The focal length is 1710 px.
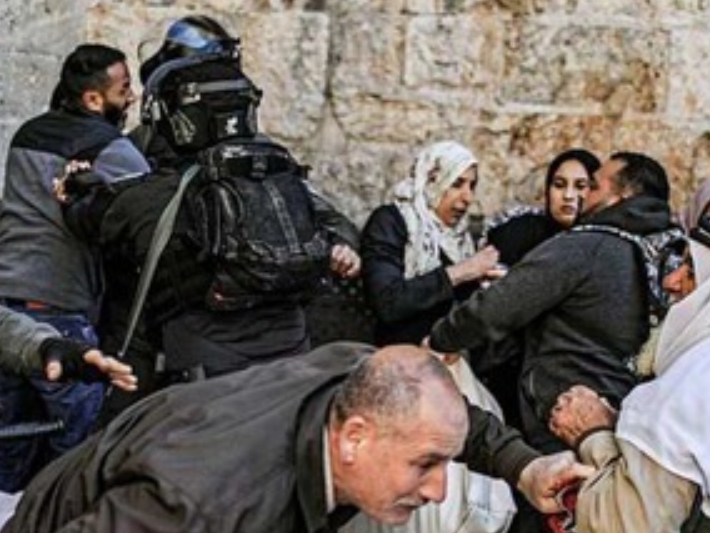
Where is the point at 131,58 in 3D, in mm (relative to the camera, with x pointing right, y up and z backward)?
(-925, 857, -7093)

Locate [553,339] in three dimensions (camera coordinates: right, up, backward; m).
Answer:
(0.56, -0.21, -4.86)

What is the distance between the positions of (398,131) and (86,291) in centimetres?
174

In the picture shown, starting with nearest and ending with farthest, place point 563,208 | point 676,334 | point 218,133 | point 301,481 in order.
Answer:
point 301,481
point 676,334
point 218,133
point 563,208

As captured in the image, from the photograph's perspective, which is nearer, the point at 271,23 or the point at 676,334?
the point at 676,334

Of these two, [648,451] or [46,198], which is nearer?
[648,451]

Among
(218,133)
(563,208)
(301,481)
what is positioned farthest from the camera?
(563,208)

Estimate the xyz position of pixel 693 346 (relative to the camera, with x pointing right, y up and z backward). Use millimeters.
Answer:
(674, -160, -3431)

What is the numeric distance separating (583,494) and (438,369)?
69 cm

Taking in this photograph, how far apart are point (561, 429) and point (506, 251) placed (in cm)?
230

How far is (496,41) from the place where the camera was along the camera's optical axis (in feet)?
22.2

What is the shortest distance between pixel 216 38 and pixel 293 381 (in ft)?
9.64

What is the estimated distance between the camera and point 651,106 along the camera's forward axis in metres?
6.62

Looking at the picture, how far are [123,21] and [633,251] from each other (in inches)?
121

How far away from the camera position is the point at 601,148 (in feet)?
22.0

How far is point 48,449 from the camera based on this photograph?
569 cm

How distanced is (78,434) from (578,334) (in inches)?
70.3

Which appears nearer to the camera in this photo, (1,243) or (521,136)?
(1,243)

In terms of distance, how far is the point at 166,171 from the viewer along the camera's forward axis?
16.8 feet

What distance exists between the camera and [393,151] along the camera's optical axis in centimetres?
687

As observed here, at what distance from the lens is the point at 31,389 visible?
5580 millimetres

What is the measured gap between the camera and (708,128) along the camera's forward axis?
6560 mm

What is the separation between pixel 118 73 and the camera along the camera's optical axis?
5.70m
